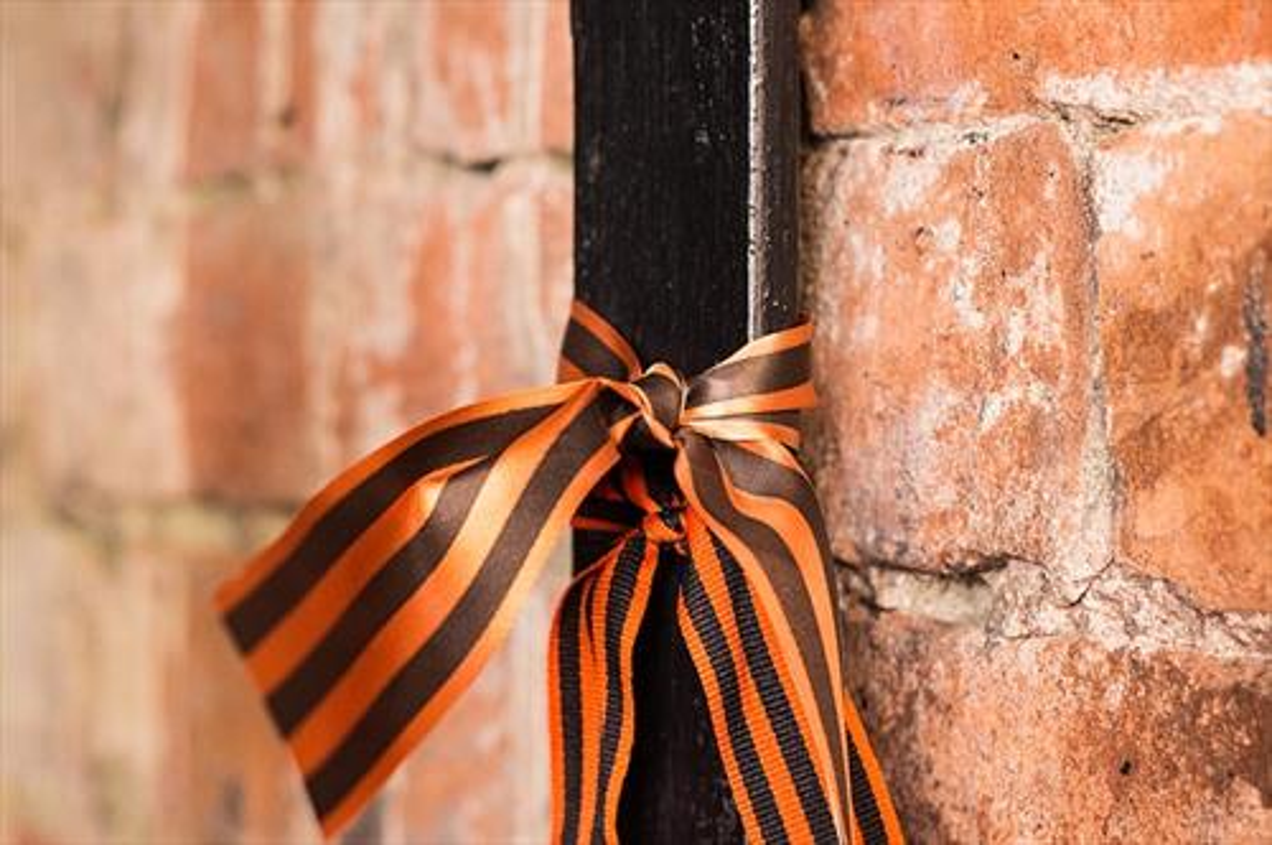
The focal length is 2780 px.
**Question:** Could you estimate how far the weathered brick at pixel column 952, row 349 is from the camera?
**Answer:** 45.4 cm

